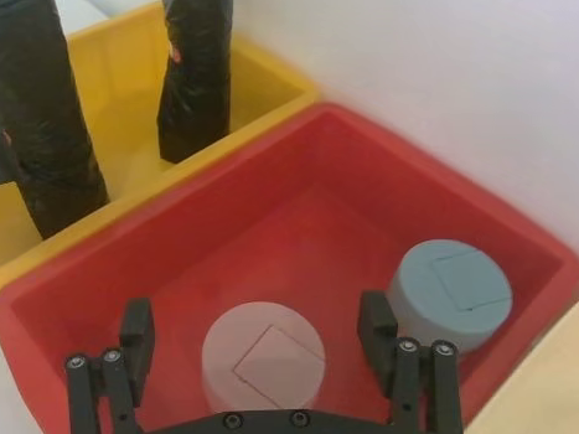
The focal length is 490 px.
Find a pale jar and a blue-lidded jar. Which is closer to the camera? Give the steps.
Pale jar: pixel (262, 360), depth ≈ 19.1 cm
Blue-lidded jar: pixel (448, 290), depth ≈ 21.3 cm
Comparison: 19.1 < 21.3
Closer: pale jar
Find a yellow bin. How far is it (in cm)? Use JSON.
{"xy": [117, 51], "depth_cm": 39.3}
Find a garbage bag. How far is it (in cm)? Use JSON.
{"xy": [25, 94], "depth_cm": 23.6}
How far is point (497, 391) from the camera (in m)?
0.19
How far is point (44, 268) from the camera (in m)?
0.23
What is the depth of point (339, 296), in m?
0.30
